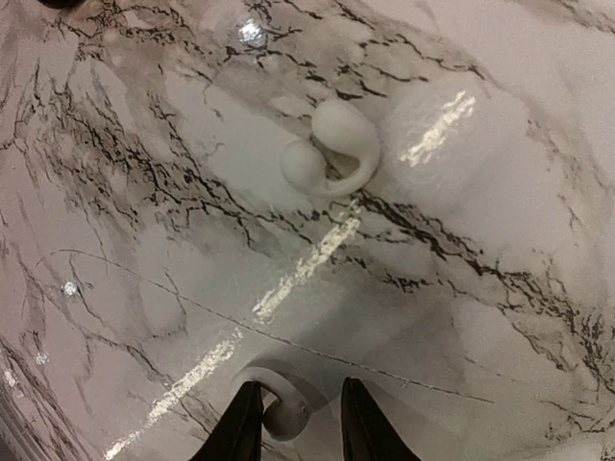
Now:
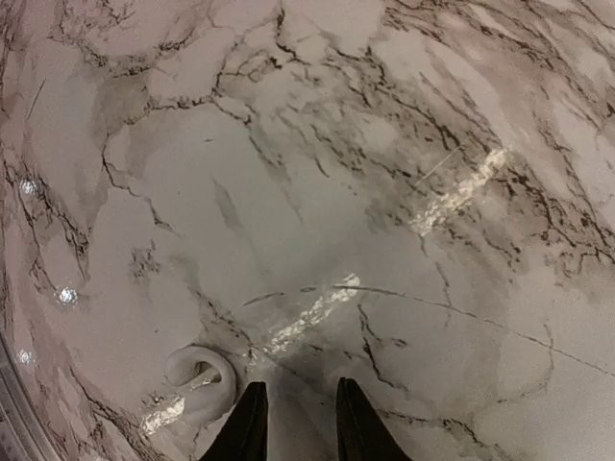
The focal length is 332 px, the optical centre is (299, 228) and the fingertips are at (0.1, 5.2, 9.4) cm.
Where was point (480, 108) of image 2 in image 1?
[113, 105]
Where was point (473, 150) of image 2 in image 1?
[107, 141]
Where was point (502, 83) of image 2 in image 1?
[129, 76]
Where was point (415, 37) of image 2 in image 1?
[87, 63]
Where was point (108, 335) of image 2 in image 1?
out of view
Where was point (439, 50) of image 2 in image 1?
[98, 67]
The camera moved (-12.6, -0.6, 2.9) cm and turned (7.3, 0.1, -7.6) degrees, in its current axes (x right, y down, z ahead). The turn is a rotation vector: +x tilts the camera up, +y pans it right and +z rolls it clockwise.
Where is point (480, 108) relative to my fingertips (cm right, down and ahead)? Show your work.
Same point in image 1: (113, 105)
Lens distortion: too large to triangulate
Depth: about 9.0 cm
Right of the camera: about 5.8 cm
Down from the camera: about -3.8 cm
Offset = (right, down, depth) - fingertips = (5.8, -3.8, 9.0) - (0.1, 5.2, 9.4) = (5.7, -9.0, -0.4) cm
Would closing now pinch that exact spot? no
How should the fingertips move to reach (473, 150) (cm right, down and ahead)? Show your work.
Same point in image 1: (107, 141)
Lens distortion: too large to triangulate
Depth: about 9.0 cm
Right of the camera: about 5.3 cm
Down from the camera: about -2.4 cm
Offset = (right, down, depth) - fingertips = (5.3, -2.4, 9.0) - (0.1, 5.2, 9.4) = (5.2, -7.6, -0.4) cm
Would closing now pinch that exact spot? no
